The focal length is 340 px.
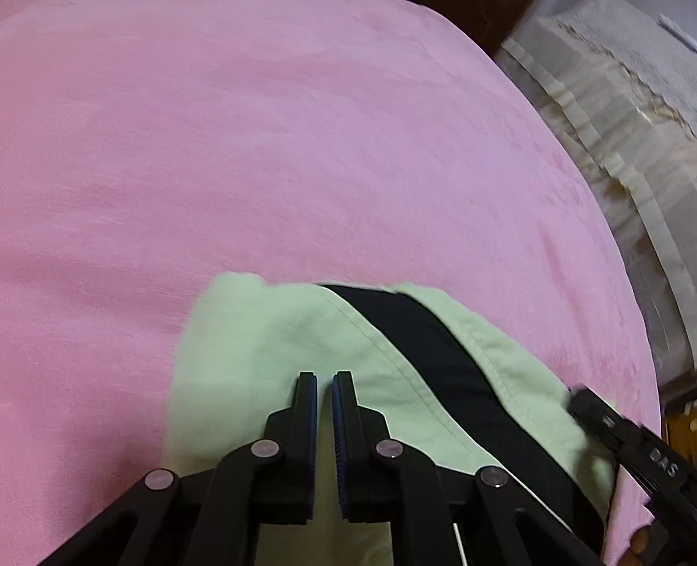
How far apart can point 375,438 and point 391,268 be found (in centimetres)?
13.2

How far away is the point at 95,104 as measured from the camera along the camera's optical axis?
188mm

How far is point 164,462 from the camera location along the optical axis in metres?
0.10

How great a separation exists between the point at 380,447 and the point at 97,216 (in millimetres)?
182

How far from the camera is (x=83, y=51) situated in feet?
0.72

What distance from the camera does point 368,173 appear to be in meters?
0.24

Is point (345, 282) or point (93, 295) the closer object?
point (93, 295)

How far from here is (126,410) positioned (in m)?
0.11

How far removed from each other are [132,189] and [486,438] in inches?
9.25

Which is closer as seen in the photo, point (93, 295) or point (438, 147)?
point (93, 295)

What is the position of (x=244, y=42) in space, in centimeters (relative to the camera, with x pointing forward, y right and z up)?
(30.3, -11.0, 27.7)

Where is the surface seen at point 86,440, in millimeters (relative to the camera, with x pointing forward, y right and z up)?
(99, -109, -66)

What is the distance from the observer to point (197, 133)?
0.20m

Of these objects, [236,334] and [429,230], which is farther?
[429,230]

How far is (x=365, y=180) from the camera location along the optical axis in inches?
9.25

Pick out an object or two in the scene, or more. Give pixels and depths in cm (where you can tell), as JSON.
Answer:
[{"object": "black band", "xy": [433, 332]}, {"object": "light green garment", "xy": [257, 354], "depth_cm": 12.3}, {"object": "pink blanket", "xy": [208, 145], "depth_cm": 20.2}]

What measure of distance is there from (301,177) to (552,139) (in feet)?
1.77

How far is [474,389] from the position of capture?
5.86 inches
